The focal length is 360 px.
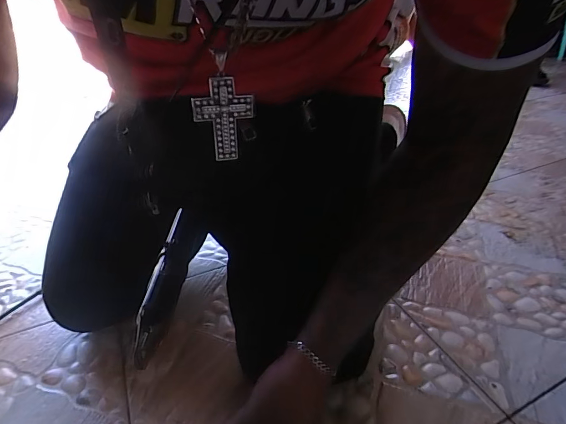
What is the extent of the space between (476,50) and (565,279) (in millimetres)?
507

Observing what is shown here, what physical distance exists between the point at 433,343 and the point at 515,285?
0.166m

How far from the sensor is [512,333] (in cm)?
48.1

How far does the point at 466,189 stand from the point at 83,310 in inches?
19.44

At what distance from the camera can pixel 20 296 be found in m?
0.590

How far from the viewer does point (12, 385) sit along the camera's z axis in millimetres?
462

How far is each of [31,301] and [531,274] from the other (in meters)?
0.784

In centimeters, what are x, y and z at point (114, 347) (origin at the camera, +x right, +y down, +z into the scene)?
(-23.7, 19.2, 50.7)

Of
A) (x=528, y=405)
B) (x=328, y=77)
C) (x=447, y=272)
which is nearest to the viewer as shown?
(x=328, y=77)

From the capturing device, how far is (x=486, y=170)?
294 mm

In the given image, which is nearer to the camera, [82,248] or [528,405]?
[528,405]

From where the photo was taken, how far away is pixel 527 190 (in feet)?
2.593

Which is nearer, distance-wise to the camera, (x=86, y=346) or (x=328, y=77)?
(x=328, y=77)

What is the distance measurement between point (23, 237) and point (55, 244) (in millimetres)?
337

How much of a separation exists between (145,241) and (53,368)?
0.202 metres

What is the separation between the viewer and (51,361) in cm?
48.8

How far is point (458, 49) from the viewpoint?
10.30 inches

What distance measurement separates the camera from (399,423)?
403 mm

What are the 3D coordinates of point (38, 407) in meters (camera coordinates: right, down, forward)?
(-0.297, 0.237, 0.435)

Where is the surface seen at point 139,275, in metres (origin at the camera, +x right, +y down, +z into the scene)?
(-0.207, 0.091, 0.517)

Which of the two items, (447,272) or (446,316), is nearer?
(446,316)

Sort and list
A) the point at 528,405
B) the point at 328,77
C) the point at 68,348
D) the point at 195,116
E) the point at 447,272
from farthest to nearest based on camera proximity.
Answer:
the point at 447,272, the point at 68,348, the point at 528,405, the point at 328,77, the point at 195,116

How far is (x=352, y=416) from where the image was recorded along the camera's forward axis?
41.5 cm
